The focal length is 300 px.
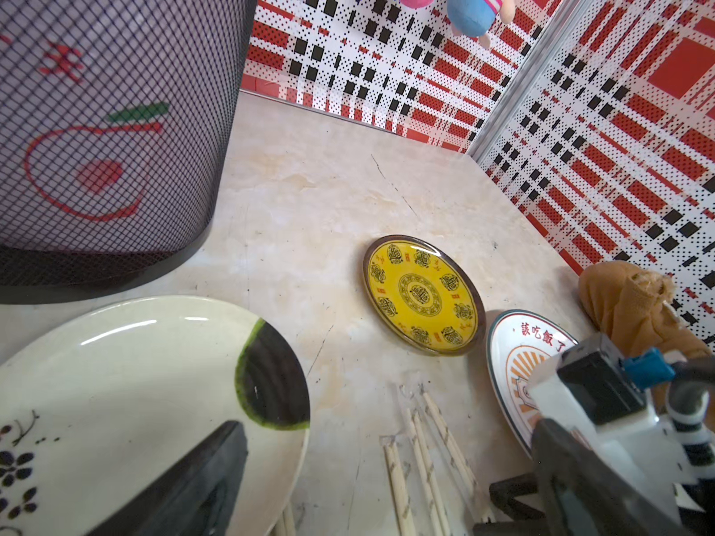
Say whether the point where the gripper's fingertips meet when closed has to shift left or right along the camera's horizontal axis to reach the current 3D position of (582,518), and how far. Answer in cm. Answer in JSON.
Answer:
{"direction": "right", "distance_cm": 4.7}

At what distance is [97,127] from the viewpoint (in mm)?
142

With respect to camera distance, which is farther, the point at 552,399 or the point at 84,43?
the point at 552,399

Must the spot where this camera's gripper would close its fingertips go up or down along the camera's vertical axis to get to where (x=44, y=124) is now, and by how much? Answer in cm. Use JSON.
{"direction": "up", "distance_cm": 10.2}

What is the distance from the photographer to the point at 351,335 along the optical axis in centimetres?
26.7

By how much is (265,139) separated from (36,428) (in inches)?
13.69

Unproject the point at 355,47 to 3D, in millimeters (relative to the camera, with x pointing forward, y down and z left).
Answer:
(543, -372, 0)

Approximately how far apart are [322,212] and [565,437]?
0.322m

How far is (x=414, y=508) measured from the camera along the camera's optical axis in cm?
19.5

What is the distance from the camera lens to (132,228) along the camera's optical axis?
19.3 cm

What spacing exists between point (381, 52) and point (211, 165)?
488 mm

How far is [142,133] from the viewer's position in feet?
0.513

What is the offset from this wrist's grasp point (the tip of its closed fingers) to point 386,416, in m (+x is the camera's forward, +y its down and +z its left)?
(0.135, 0.056, -0.013)

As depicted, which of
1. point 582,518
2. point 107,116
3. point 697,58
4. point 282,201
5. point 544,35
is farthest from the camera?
point 544,35

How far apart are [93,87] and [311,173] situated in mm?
285

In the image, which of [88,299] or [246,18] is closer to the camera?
[246,18]

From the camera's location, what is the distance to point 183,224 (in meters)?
0.227

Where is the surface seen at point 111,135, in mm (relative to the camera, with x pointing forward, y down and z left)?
(148, -56, 110)

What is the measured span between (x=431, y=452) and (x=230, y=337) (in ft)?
0.550

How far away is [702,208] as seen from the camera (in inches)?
17.83

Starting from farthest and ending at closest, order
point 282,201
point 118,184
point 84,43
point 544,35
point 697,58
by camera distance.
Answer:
point 544,35
point 697,58
point 282,201
point 118,184
point 84,43

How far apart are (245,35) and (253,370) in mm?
193

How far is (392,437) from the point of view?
0.220m

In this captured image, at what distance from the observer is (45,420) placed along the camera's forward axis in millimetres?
161

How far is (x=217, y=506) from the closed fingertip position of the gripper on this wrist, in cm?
5.0

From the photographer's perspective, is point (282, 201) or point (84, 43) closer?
point (84, 43)

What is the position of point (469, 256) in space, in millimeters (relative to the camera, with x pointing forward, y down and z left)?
(433, -16, -168)
